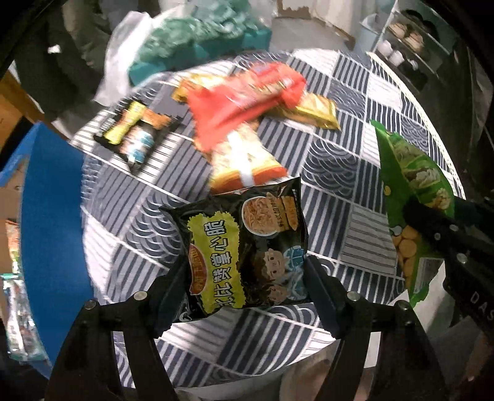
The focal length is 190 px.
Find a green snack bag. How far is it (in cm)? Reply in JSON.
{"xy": [400, 158], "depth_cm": 9.1}
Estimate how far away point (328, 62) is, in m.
0.242
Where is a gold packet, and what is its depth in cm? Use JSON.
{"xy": [314, 109], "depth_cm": 20.3}
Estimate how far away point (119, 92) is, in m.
0.284
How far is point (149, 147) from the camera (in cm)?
18.9
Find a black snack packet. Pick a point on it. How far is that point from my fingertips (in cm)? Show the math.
Where the fingertips would meet: at (245, 257), depth ~ 13.1 cm
Black snack packet: at (244, 241), depth ~ 11.0 cm
Forward = object depth - fingertip depth = 11.0 - 13.1 = -2.1 cm
Right of the fingertips ~ -0.1 cm
Down from the fingertips ~ -1.5 cm
Total distance = sqrt(forward**2 + right**2 + down**2) = sqrt((-2.1)**2 + (-0.1)**2 + (-1.5)**2) = 2.6 cm
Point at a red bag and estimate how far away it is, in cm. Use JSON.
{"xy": [246, 95], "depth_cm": 15.1}
